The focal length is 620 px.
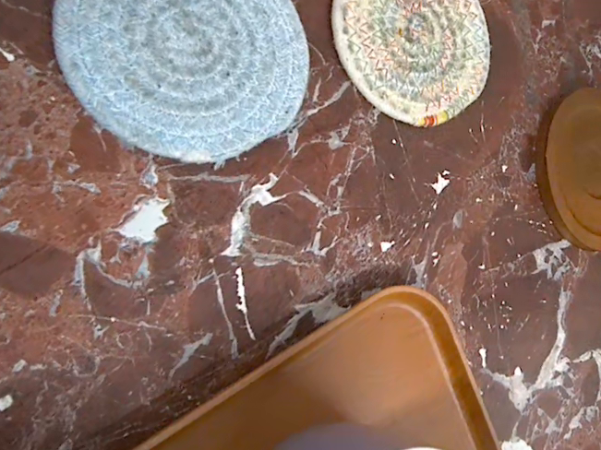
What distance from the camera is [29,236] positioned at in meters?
0.285

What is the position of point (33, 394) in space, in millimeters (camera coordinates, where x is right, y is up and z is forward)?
(-95, -58, 283)

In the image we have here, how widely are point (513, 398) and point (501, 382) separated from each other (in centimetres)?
1.3

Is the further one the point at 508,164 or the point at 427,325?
the point at 508,164

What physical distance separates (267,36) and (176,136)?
6.4 cm

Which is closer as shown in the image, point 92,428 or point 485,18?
point 92,428

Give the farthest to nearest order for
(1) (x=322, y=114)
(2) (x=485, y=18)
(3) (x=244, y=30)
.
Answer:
(2) (x=485, y=18) > (1) (x=322, y=114) > (3) (x=244, y=30)

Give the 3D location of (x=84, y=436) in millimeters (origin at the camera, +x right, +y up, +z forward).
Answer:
(-79, -76, 289)

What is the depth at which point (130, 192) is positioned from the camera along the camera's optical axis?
0.299 metres

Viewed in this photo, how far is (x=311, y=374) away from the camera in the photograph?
0.321 metres

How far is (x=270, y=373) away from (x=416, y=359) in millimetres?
80

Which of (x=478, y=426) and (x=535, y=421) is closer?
(x=478, y=426)

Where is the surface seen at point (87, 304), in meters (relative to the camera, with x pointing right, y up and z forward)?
(-0.080, -0.028, 0.291)

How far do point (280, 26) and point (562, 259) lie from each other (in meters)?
0.230

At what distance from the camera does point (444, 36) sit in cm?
35.8

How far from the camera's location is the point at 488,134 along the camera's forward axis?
0.376m

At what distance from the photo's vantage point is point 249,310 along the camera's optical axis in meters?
0.315

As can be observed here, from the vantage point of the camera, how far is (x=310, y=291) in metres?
0.327

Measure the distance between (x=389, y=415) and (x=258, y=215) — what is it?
0.389 feet

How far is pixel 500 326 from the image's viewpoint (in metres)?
0.370

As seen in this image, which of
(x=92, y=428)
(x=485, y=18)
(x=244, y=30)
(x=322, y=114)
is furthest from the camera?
(x=485, y=18)

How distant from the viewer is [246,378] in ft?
0.974
